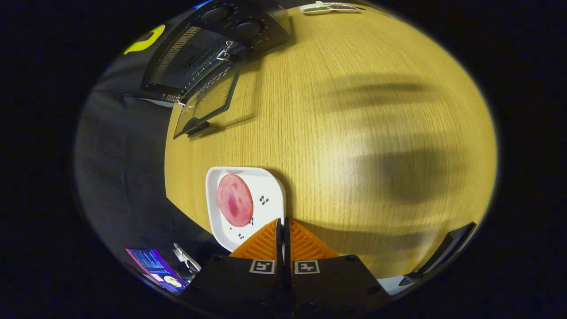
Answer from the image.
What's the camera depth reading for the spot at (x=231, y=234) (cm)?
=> 20.3 centimetres
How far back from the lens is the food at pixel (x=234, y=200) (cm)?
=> 18.9 centimetres
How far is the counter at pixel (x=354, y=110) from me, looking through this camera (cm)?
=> 11.9 centimetres
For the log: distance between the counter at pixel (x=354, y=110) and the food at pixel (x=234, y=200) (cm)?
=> 19.3 centimetres
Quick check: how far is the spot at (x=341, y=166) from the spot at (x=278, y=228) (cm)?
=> 8.7 centimetres
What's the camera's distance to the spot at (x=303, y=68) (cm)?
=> 14.3 centimetres
